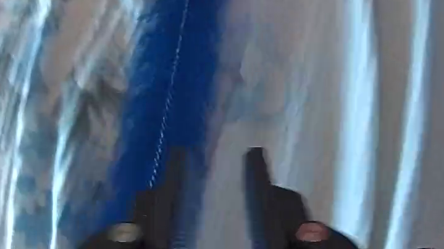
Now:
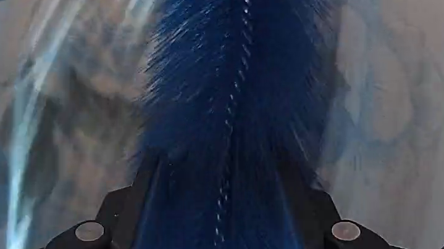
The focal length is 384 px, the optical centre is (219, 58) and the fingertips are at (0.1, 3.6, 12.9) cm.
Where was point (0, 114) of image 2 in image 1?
[52, 102]
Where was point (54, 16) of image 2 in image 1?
[89, 45]
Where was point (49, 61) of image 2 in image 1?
[88, 72]
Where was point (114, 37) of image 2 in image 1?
[125, 59]
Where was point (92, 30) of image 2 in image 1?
[112, 55]
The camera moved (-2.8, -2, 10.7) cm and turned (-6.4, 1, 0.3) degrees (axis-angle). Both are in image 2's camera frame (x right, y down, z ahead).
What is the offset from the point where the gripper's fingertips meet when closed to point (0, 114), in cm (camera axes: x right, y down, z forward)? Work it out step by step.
Match in image 1: (52, 102)
Lens distortion: large, but it mostly cancels out here
With the camera's turn undone = (52, 102) rotated by (6.4, -1, -0.3) degrees = (45, 60)
Parallax in y = 60 − 114 = -54 px
Pixels from centre = 60 − 58 = 2 px
Depth = (focal length × move down − pixels from centre × move ahead) ÷ parallax = (384 × (-2) − 2 × 10.7) ÷ (-54) = (-768 − 21.4) ÷ (-54) = -789.4 ÷ (-54) = 14.6 cm
Right of the camera ≈ -9.5 cm
Down from the camera ≈ 2.5 cm
Offset = (right, down, depth) − fingertips = (-9.5, 2.5, 14.6) − (0.1, 3.6, 12.9) = (-9.6, -1.1, 1.7) cm
Between the fingers? no
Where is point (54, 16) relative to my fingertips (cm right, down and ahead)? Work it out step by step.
Match in image 1: (89, 45)
Lens distortion: too large to triangulate
Depth by eye ≈ 15.1 cm
Right of the camera ≈ -7.0 cm
Down from the camera ≈ -1.8 cm
Offset = (right, down, depth) − fingertips = (-7.0, -1.8, 15.1) − (0.1, 3.6, 12.9) = (-7.1, -5.4, 2.2) cm
Between the fingers? no
